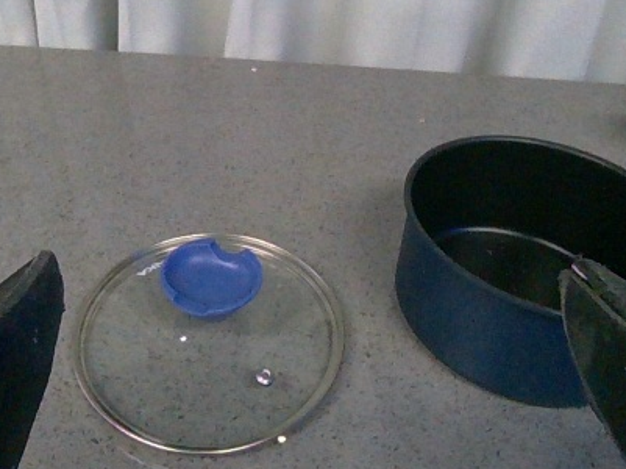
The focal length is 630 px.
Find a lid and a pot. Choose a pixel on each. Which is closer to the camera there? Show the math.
Lid: at (209, 341), depth ≈ 38.9 cm
Pot: at (505, 211), depth ≈ 46.9 cm
Comparison: 38.9 < 46.9
Answer: lid
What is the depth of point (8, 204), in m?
0.505
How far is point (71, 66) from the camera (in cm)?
72.9
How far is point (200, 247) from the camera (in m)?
0.383
